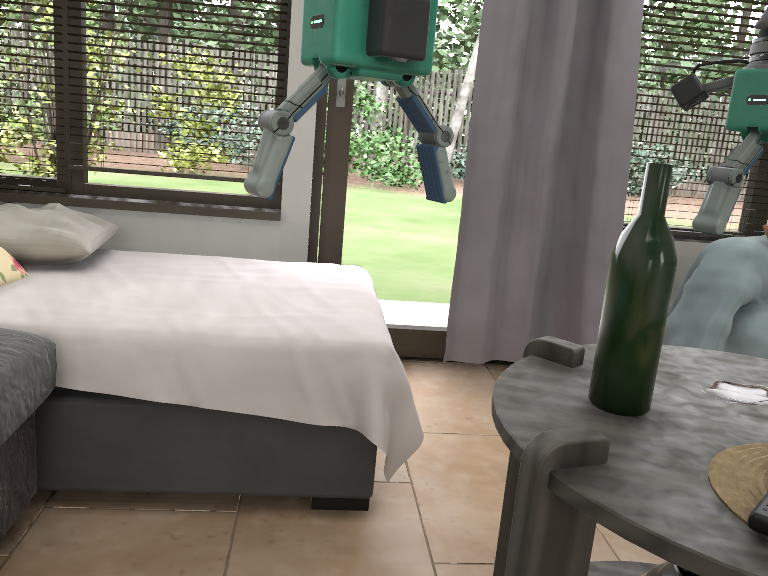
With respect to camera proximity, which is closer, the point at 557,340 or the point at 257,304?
the point at 557,340

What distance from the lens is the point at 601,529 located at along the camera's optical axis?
156.7 centimetres

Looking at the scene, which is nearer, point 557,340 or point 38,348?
point 557,340

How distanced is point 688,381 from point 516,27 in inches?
61.44

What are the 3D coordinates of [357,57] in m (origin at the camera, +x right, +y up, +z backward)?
(-0.016, 0.138, -0.414)

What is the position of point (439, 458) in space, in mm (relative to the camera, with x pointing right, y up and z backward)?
(148, -456, -1841)

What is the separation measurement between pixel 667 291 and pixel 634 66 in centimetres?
171.8

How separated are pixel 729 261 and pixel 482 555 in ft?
3.848

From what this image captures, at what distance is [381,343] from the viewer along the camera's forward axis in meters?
1.452

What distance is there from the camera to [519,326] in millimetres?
2505

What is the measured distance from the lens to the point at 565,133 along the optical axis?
7.984 ft

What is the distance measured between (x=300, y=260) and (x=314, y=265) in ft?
1.075

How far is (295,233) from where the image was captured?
241.2 cm

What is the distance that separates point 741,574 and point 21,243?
175.1 cm

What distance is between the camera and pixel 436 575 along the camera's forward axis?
1.356 meters

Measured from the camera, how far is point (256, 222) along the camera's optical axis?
2390 mm

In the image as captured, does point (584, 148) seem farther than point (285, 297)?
Yes

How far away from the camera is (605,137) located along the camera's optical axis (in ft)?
7.573

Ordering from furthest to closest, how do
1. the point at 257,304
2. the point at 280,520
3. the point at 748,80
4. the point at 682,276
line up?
1. the point at 682,276
2. the point at 257,304
3. the point at 280,520
4. the point at 748,80

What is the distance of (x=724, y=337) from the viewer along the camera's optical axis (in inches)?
76.53

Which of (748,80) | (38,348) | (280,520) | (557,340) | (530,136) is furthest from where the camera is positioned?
(530,136)

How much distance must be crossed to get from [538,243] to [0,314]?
5.527ft

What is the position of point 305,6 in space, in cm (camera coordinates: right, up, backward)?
(-5.0, 17.8, -43.6)
